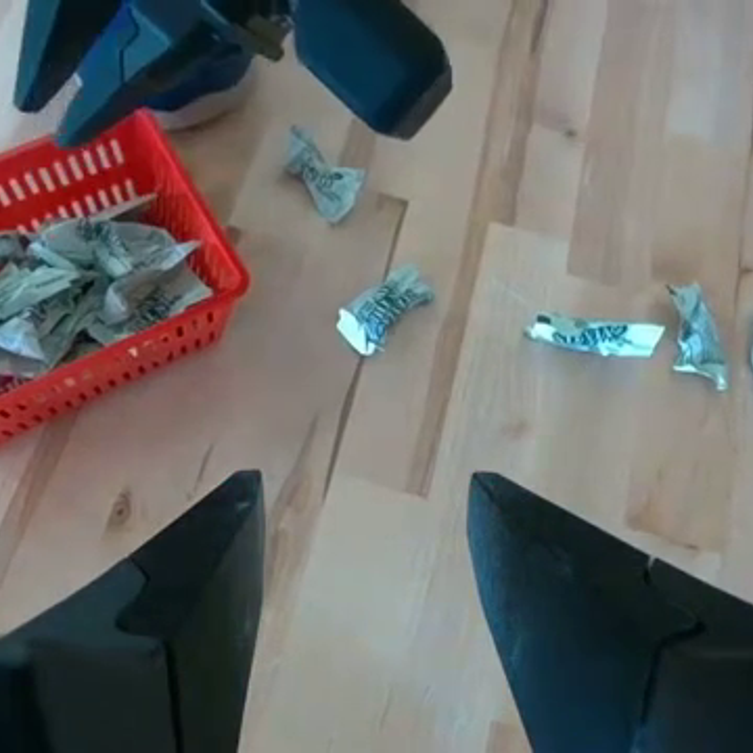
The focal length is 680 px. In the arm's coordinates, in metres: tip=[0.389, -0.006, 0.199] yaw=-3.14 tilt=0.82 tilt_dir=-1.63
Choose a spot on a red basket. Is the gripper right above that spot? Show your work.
Red basket: pixel (42, 180)
Where the gripper would land: (301, 639)
Error right in the picture ≈ -0.125 m
Error up in the picture ≈ 0.192 m
Picture right, in the arm's axes = (cos(yaw), sin(yaw)) = (cos(-3.14), sin(-3.14)) = (-1.000, -0.002)
Picture up, in the arm's axes = (-sin(yaw), cos(yaw)) = (0.002, -1.000)
Move = error right * picture right + error up * picture up = -0.125 * (-1.000, -0.002) + 0.192 * (0.002, -1.000) = (0.125, -0.192) m
Target = tip + move = (0.389, -0.006) + (0.125, -0.192) = (0.514, -0.198) m
Length of the move = sqrt(0.125^2 + (-0.192)^2) = 0.229 m
Lined up (within 0.02 m)? 0.229 >= 0.02, so no
